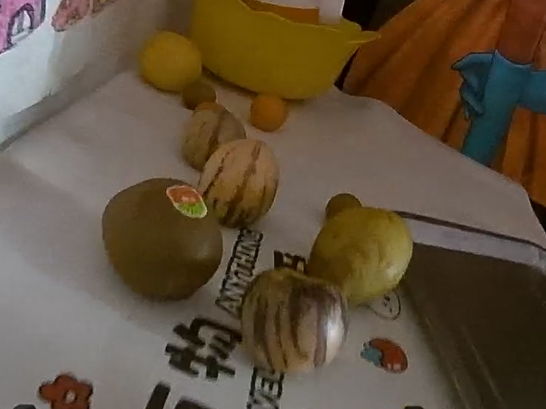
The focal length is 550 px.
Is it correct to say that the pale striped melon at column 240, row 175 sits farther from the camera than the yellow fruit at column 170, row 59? no
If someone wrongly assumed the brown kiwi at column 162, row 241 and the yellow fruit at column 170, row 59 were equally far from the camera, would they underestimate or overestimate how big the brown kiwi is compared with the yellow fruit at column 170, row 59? overestimate
